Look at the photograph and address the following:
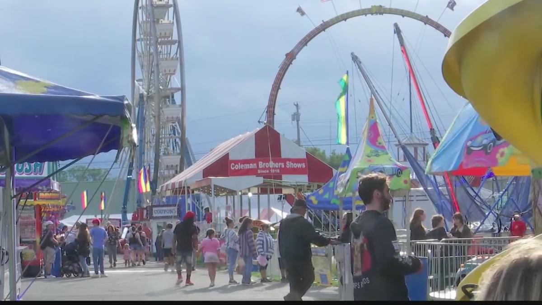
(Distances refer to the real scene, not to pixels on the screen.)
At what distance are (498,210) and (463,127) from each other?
12.0 meters

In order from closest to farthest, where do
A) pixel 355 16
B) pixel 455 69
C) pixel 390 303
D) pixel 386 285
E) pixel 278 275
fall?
pixel 390 303
pixel 455 69
pixel 386 285
pixel 278 275
pixel 355 16

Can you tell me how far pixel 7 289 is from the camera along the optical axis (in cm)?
742

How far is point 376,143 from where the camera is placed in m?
15.2

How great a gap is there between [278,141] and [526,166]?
1222 centimetres

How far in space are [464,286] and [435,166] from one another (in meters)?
6.17

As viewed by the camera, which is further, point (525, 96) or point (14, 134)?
point (14, 134)

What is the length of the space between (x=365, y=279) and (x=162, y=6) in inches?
1429

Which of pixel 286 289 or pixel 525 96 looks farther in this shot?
pixel 286 289

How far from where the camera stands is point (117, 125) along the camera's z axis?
7.21 m

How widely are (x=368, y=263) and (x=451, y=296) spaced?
340 centimetres

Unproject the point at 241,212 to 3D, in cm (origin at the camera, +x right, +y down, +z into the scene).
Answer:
(-100, 203, 2591)

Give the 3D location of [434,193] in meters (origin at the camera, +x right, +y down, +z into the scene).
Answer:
(4.99, 1.24, 23.34)

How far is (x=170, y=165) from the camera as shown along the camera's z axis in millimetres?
45500

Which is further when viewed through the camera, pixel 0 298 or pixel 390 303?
pixel 0 298

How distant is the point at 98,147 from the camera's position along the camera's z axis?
25.2 ft

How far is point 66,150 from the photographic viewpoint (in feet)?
27.0

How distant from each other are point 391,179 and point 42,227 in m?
19.4

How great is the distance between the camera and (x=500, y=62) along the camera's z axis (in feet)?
9.02

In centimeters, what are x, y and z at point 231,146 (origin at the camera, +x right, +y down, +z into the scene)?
(-113, -18, 2211)

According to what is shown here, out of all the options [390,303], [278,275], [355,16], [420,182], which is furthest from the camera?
[355,16]

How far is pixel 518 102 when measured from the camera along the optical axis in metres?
2.87

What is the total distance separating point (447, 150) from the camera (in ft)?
30.2
